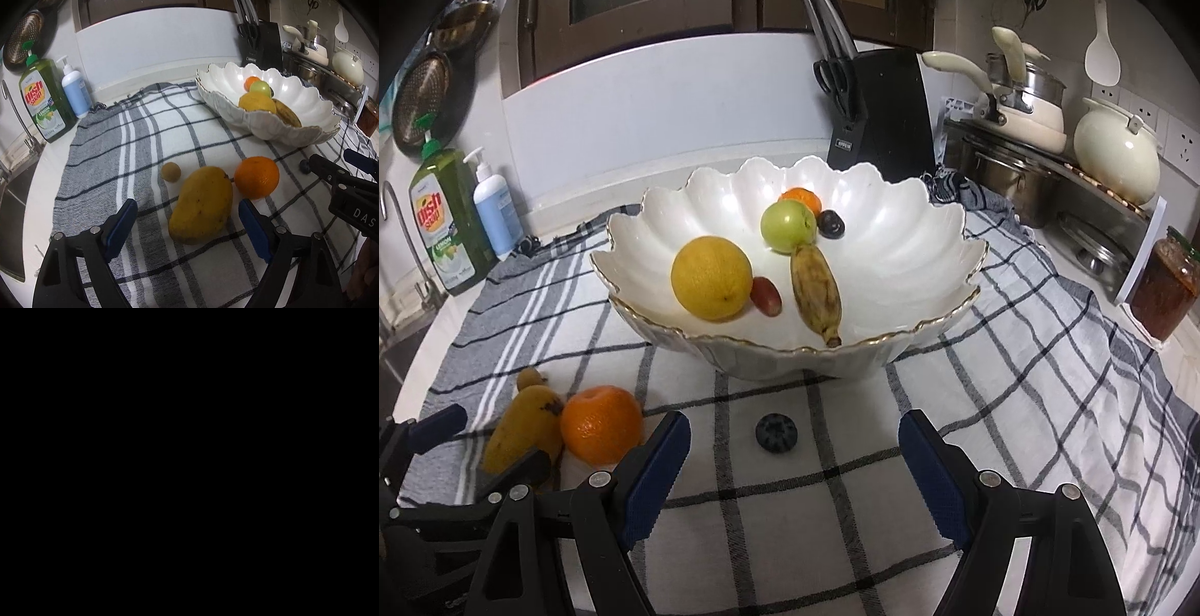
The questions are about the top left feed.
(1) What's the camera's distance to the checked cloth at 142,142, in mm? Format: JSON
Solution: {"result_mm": 216}
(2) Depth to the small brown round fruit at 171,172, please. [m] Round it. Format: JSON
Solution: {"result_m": 0.16}
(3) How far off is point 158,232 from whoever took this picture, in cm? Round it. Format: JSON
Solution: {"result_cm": 13}
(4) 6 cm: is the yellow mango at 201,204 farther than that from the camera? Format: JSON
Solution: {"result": true}
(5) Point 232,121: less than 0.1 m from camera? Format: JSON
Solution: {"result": false}
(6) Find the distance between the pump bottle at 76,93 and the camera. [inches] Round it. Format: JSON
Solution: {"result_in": 10}
